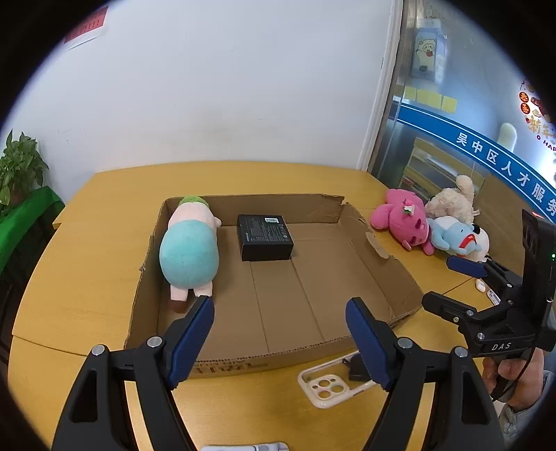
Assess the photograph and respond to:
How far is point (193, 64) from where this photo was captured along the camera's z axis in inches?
22.00

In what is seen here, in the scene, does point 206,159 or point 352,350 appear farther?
point 206,159

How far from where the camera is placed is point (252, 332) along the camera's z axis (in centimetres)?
29.6

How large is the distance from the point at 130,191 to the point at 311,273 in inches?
23.86

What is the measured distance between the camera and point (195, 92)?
63.9 centimetres

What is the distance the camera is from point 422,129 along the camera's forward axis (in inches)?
27.31

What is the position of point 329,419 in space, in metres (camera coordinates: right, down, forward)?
(0.068, 0.233, 0.202)

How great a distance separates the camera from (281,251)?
0.401 m

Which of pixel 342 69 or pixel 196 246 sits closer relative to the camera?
pixel 196 246

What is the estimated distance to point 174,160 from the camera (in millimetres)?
798

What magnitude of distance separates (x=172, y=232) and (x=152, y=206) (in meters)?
0.308

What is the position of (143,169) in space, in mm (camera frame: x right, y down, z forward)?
(-535, -282, 707)

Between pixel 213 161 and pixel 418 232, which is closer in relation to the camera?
pixel 418 232

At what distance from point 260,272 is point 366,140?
0.886m

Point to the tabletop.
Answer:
(87, 250)

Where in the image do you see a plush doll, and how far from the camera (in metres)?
[189,250], 0.268 metres

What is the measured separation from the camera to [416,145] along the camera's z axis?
29.63 inches

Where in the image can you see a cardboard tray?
(378, 243)

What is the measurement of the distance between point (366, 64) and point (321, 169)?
22.22 inches

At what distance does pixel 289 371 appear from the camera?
10.08 inches
